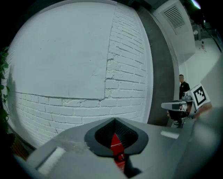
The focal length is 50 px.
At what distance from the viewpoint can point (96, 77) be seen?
29.7cm

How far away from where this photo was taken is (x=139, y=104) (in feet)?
1.387

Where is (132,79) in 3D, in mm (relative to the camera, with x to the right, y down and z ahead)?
(151, -84, 379)

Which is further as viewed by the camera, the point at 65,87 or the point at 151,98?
the point at 151,98

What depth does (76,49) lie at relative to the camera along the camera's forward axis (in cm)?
24.0

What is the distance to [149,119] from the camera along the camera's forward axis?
430 mm

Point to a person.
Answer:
[182, 87]

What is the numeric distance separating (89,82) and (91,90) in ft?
0.151

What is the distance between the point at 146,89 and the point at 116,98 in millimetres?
303

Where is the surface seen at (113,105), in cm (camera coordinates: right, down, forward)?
(0.8, 10.5, 34.8)

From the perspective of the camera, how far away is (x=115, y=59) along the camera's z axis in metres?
0.327

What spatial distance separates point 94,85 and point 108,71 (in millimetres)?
122

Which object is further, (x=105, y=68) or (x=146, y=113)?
(x=146, y=113)

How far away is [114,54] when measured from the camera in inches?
12.66

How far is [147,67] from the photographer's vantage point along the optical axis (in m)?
0.418

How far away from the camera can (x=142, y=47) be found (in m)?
0.403

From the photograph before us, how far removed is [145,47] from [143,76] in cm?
33.5

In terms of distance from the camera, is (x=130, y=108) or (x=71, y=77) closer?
(x=71, y=77)
